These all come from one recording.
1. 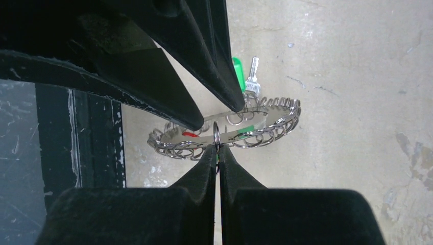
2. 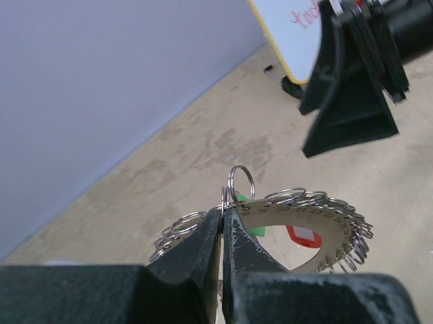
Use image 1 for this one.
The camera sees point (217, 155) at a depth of 5 inches.
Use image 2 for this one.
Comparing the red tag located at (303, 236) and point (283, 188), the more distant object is point (283, 188).
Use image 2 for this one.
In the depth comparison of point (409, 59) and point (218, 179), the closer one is point (409, 59).
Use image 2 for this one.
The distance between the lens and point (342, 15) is 7 inches.
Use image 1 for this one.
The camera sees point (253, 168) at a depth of 12 inches.
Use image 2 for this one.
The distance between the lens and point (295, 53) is 23 inches.
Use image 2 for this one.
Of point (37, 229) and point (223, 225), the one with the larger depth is point (37, 229).
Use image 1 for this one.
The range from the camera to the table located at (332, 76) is 11 inches.
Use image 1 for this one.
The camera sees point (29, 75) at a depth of 3 inches.
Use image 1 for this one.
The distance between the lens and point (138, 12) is 3 inches.
